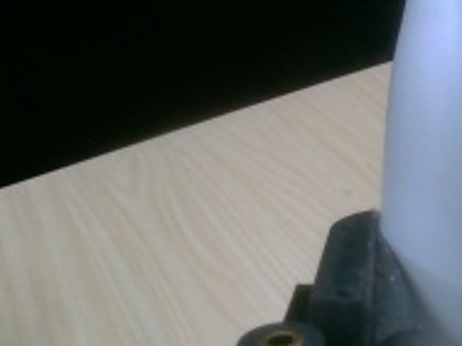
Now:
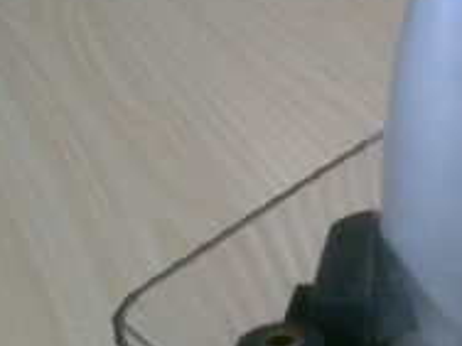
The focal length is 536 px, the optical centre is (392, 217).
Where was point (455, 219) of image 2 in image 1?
moved
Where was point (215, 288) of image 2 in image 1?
out of view
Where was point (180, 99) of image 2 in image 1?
[243, 256]
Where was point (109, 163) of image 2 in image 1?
[193, 304]
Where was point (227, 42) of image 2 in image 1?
[277, 213]
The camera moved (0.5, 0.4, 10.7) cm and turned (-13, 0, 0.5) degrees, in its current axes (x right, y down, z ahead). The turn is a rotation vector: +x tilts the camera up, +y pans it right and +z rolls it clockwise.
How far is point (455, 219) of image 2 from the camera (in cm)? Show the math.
In image 1: it moved, so can't triangulate
Depth by eye ≈ 8.6 cm
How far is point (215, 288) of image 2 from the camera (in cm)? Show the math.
In image 1: out of view, so can't triangulate
Depth by eye ≈ 23.1 cm
